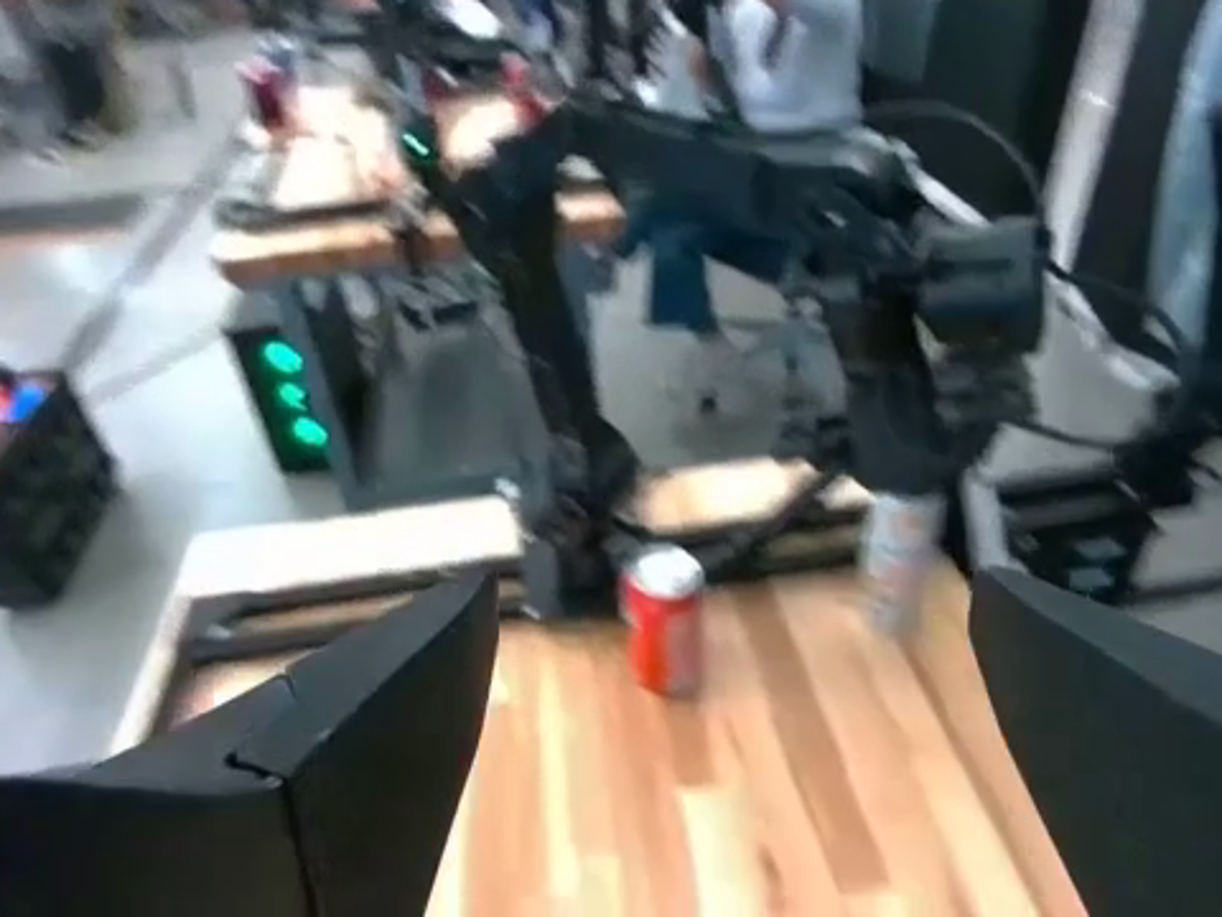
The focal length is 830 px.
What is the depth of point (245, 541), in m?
0.877
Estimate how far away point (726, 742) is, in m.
0.672
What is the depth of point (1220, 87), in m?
2.031
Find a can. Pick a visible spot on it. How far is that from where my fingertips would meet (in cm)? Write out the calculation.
Where the fingertips would meet: at (743, 610), depth ≈ 11.0 cm
Can: at (665, 576), depth ≈ 65.1 cm
Forward = object depth - fingertip depth = 65.1 - 11.0 = 54.1 cm
Right of the fingertips ≈ -1.1 cm
Down from the fingertips ≈ 6.9 cm
Distance = sqrt(forward^2 + right^2 + down^2) = sqrt(54.1^2 + (-1.1)^2 + 6.9^2) = 54.5 cm
